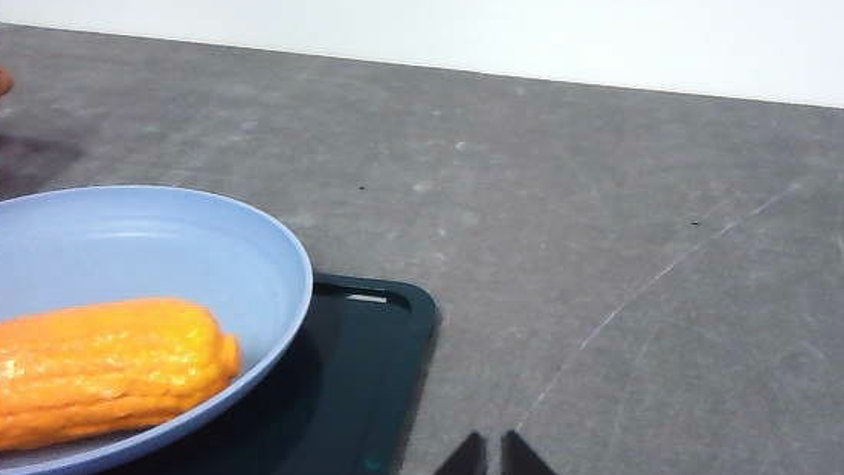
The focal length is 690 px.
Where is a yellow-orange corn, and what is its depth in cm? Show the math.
Position in the image: (113, 365)
Endpoints: (97, 304), (119, 429)
Size in the image = sqrt((119 - 97)**2 + (429 - 304)**2) = 127 px
Actual size ~ 4.7 cm
Depth = focal length * actual size / size in the image = 690 * 4.7 / 127 = 25.5 cm
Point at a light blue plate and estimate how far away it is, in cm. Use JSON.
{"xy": [92, 243], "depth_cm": 36.1}
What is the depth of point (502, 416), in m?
0.29
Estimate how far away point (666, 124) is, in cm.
60.9
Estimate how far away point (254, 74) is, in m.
0.64
